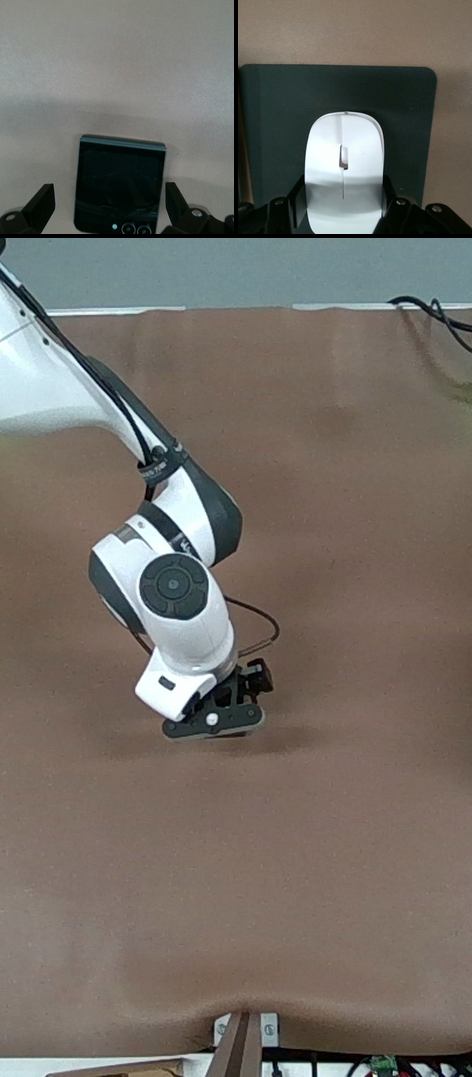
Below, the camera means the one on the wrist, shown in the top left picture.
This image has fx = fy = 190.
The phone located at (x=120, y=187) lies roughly 1.2 centimeters from the fingertips.
